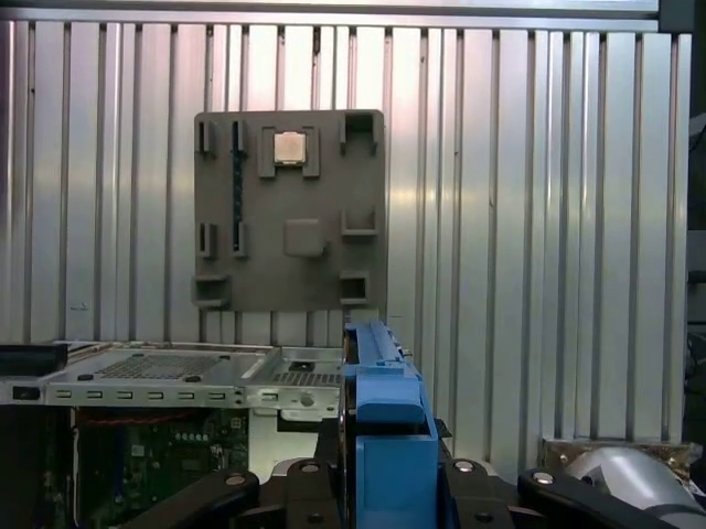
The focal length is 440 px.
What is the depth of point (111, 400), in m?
0.31
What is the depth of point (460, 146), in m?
0.48
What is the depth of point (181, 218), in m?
0.48
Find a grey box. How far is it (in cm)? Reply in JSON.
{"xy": [290, 182], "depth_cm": 47.4}
